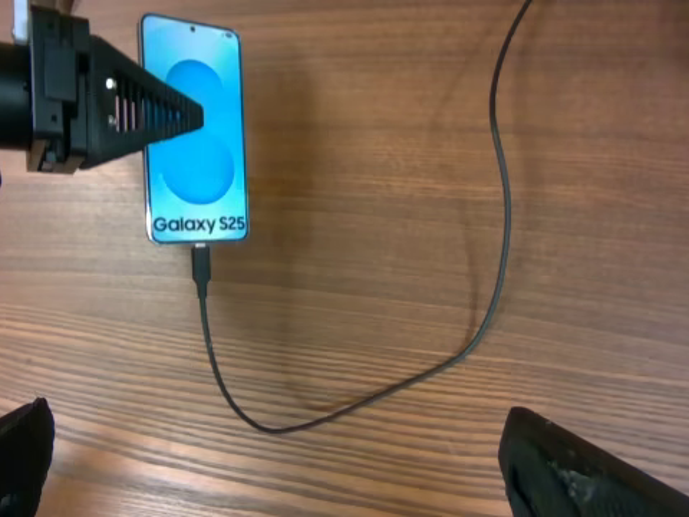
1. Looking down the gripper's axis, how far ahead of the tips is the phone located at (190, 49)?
Close to 262 mm.
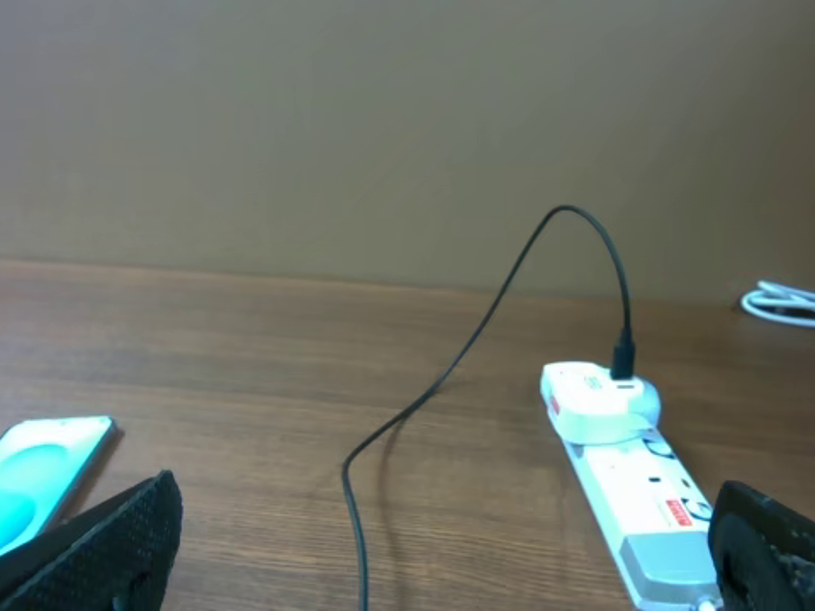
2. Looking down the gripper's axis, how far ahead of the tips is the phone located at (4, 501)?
Close to 168 mm.
